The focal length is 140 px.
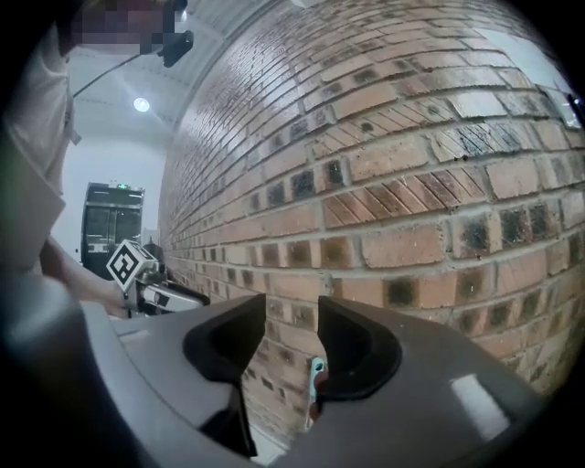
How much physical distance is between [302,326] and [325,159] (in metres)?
0.311

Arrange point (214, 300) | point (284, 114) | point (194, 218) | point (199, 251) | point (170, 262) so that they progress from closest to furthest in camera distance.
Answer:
point (284, 114) < point (214, 300) < point (199, 251) < point (194, 218) < point (170, 262)

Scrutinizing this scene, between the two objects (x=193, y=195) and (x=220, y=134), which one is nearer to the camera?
(x=220, y=134)

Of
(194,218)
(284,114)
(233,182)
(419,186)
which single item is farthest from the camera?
(194,218)

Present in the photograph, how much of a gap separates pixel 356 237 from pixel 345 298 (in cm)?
9.6

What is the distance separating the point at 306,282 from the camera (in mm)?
234

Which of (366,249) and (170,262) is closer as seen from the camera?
(366,249)

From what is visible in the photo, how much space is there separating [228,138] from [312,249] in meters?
0.514

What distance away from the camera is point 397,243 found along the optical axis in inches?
6.13

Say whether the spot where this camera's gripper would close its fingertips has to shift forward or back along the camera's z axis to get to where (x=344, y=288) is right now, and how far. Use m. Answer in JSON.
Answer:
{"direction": "forward", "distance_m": 0.089}

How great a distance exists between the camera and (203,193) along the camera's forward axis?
0.549 meters

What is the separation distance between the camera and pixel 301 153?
9.71 inches

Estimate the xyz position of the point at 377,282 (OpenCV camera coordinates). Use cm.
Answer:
(11.7, 7.4, 16.8)

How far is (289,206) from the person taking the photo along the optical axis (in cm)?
26.0

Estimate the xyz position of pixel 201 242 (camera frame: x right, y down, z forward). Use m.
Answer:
(-0.401, 0.057, 0.539)

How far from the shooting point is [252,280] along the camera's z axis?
32.1 centimetres

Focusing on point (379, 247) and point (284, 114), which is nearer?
point (379, 247)

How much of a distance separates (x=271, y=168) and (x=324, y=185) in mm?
141

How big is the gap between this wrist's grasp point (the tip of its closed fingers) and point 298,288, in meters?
0.149

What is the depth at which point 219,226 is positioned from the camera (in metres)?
0.431

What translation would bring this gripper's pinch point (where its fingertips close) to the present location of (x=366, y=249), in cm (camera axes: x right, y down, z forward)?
(11.0, -2.6, 7.2)

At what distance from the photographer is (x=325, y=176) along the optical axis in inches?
8.55

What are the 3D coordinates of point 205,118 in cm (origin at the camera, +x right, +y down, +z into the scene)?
(-61.7, -78.1, 71.3)

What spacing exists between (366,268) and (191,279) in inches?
34.12

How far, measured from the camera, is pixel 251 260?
1.063 ft

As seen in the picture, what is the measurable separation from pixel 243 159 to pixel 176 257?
1.100 meters

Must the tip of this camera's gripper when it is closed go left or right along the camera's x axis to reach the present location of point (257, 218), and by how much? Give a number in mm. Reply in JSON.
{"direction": "left", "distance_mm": 77}
